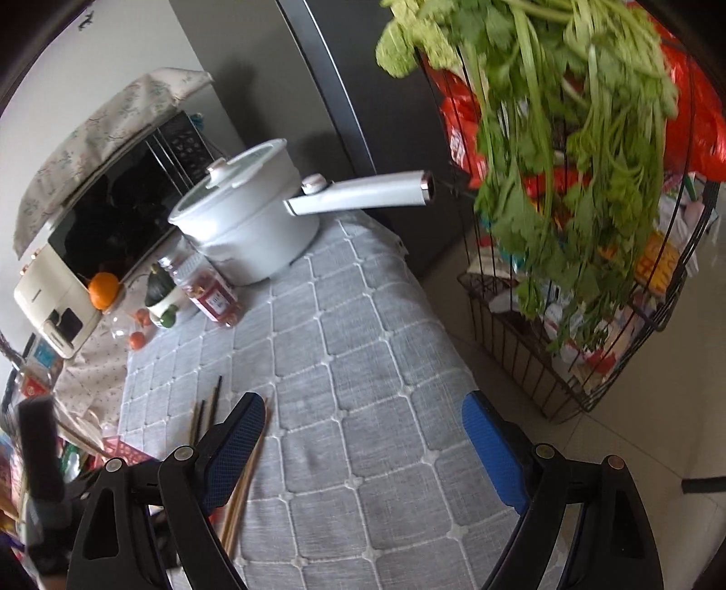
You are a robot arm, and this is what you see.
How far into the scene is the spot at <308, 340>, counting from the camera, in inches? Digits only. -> 13.2
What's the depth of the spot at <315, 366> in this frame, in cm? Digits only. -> 30.8
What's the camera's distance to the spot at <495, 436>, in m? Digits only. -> 0.080
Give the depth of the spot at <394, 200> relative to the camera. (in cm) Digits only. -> 31.3
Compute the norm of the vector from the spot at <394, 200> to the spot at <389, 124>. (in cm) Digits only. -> 26.7
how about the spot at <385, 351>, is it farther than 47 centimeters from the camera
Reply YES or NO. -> NO.
